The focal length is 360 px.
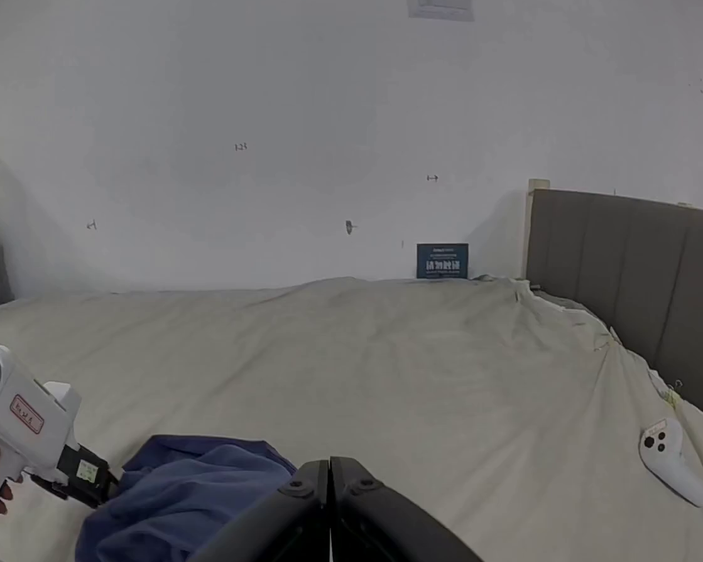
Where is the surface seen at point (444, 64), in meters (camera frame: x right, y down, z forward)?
(0.304, -0.703, 1.007)

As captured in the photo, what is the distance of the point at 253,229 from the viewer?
3.753 feet

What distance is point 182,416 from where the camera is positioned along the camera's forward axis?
45.2 centimetres

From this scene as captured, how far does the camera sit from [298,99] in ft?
3.404

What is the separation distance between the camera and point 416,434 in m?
0.423

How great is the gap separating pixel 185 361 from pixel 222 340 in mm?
104

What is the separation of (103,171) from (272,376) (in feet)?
3.582

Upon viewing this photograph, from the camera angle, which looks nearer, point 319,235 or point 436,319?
point 436,319

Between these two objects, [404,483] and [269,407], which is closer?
[404,483]

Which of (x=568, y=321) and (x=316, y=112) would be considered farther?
(x=316, y=112)

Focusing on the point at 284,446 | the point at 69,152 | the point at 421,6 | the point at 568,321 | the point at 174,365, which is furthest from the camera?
the point at 69,152

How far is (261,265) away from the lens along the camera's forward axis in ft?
3.855

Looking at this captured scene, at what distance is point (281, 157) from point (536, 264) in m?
0.847

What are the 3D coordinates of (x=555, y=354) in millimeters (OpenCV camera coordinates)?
(373, 128, 577)

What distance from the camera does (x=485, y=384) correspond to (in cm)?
51.4

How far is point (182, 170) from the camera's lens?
108.6cm

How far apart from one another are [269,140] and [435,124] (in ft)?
1.727

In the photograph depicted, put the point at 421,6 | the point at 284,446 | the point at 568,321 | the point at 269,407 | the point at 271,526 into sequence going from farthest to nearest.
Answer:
1. the point at 421,6
2. the point at 568,321
3. the point at 269,407
4. the point at 284,446
5. the point at 271,526

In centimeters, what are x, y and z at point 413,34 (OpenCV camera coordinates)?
(20.5, -80.1, 98.0)

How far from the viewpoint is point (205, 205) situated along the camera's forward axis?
44.08 inches

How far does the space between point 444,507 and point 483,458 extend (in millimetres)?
86

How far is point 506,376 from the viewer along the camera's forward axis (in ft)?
1.732

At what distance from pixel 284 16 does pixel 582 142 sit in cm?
109.8
